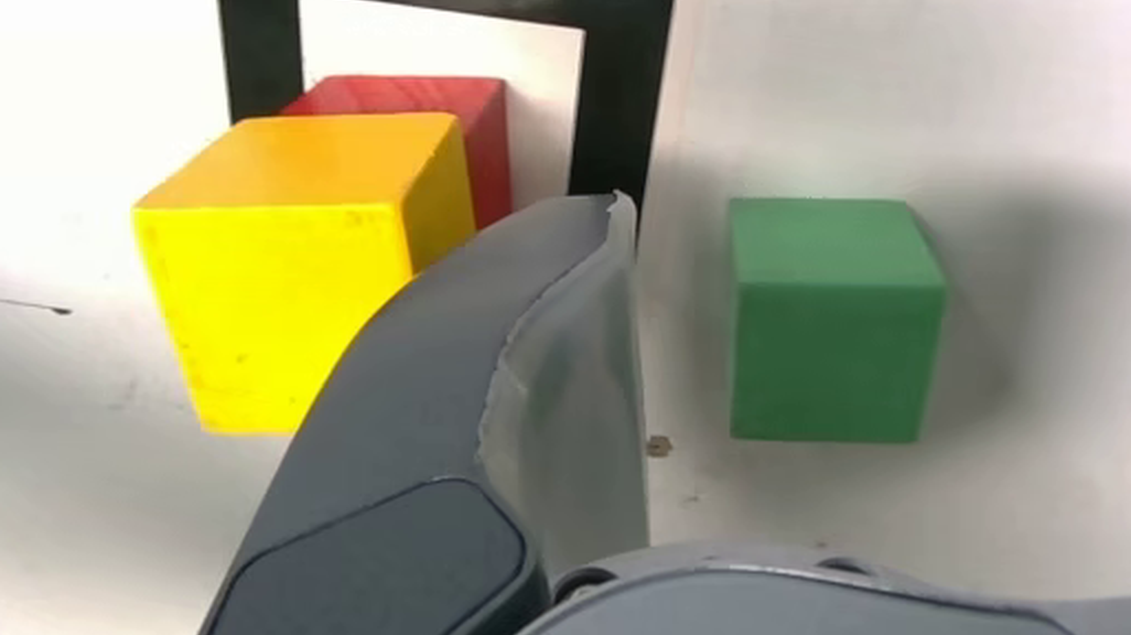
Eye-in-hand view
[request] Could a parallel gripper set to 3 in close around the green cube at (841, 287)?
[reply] Yes.
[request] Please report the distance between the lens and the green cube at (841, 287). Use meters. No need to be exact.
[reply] Roughly 0.16 m.
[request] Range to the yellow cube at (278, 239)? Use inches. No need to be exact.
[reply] Roughly 5 in.
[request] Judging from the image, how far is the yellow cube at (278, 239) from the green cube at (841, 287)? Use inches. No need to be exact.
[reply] Roughly 4 in.
